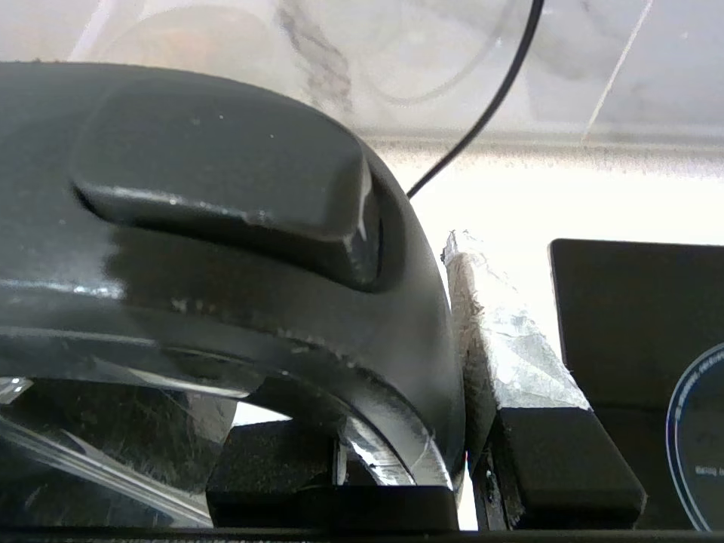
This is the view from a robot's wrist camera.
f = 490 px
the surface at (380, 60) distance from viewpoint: 15 in
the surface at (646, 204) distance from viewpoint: 17 in
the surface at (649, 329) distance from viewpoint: 15 in
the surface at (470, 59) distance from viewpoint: 14 in
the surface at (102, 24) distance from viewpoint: 14 in
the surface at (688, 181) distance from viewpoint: 17 in
